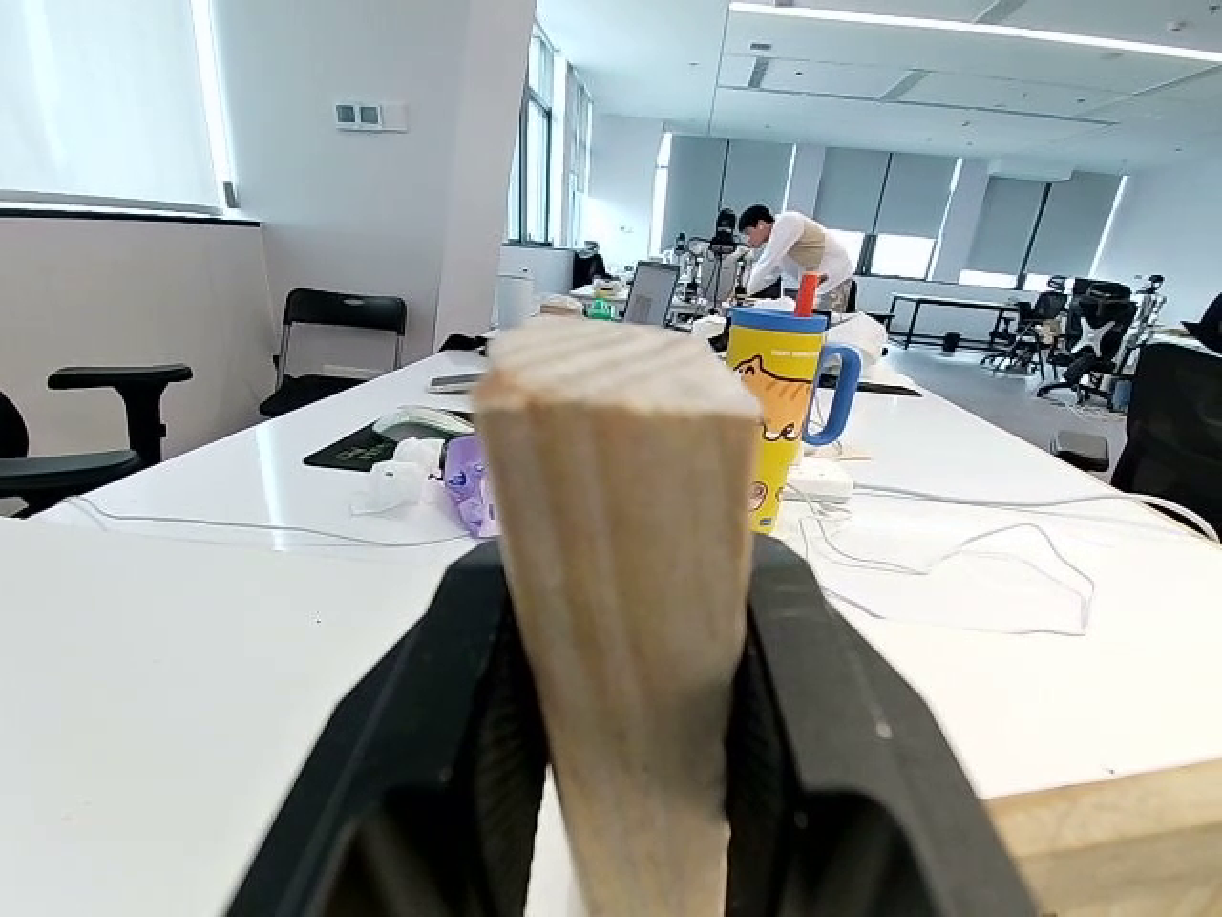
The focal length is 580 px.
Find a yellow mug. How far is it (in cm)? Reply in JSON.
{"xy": [778, 352], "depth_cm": 49.6}
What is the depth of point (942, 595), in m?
0.49
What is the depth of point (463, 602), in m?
0.07
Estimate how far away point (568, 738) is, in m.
0.07
